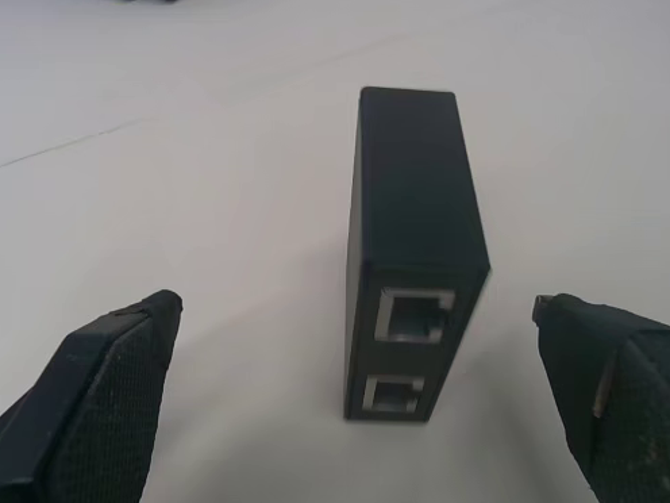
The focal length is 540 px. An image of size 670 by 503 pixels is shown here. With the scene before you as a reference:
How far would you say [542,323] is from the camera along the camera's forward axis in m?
0.10

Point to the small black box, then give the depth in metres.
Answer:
(411,248), 0.083 metres

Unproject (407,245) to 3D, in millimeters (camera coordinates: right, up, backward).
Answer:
(11, 1, -83)

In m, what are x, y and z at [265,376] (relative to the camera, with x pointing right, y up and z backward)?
(-0.017, -0.031, -0.129)

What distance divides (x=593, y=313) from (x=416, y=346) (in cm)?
3.0

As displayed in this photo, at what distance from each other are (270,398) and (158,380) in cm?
4.1

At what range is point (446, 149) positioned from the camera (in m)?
0.10

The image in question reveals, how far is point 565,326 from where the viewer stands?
9.2 centimetres

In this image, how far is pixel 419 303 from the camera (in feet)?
0.28

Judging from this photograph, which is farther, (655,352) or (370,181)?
(370,181)

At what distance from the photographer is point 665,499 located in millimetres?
64

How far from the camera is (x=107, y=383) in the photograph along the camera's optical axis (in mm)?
66

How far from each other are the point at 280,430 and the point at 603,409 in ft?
0.23

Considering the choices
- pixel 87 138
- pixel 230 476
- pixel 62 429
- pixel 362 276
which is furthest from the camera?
pixel 87 138

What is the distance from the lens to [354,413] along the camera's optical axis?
117mm

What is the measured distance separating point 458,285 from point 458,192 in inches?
0.71

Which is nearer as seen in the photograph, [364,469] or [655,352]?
[655,352]

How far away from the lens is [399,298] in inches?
3.41
